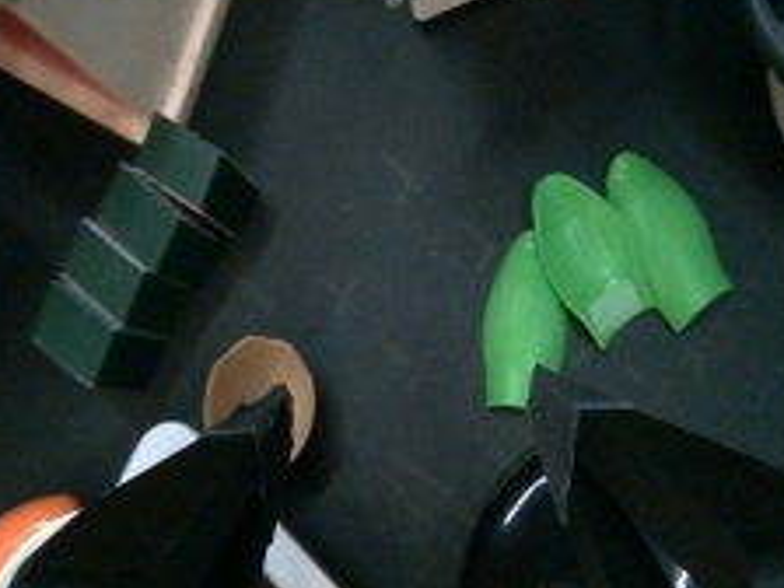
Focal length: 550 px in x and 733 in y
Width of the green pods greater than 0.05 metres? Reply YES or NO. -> NO
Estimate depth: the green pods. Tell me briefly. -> Roughly 0.213 metres from the viewpoint.
